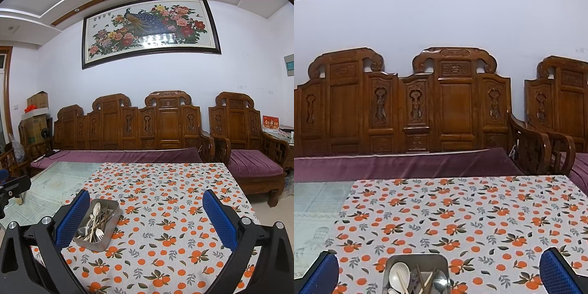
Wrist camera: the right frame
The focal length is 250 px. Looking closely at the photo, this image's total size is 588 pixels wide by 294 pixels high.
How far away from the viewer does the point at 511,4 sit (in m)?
1.429

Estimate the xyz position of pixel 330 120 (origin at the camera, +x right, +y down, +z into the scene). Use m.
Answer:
(-0.709, -0.186, 1.511)

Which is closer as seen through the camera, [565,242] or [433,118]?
[565,242]

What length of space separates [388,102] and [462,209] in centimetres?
100.0

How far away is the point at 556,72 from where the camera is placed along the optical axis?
4.990ft

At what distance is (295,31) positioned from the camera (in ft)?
4.637

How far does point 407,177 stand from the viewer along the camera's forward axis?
117.7cm

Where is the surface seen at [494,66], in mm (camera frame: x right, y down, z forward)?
(332, -513, 1511)

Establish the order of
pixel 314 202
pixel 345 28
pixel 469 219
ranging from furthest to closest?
pixel 345 28 → pixel 314 202 → pixel 469 219

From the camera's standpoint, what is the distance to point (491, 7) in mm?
1438

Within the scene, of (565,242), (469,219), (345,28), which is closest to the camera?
(565,242)

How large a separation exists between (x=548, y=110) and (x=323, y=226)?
147.2 centimetres

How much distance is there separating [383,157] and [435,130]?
1.165 ft

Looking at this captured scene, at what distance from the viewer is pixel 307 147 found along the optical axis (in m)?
1.514

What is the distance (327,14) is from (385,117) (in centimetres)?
84.5

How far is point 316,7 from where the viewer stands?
1.380 metres

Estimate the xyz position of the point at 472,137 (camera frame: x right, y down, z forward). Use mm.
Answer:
(192, -61, 1542)

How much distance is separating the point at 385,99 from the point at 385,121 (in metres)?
0.141

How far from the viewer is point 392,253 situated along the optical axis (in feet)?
1.764

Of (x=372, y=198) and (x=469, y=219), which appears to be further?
(x=372, y=198)

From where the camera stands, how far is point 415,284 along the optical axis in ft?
1.447

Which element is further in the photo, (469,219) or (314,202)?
(314,202)

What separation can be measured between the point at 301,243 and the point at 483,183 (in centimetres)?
63.0
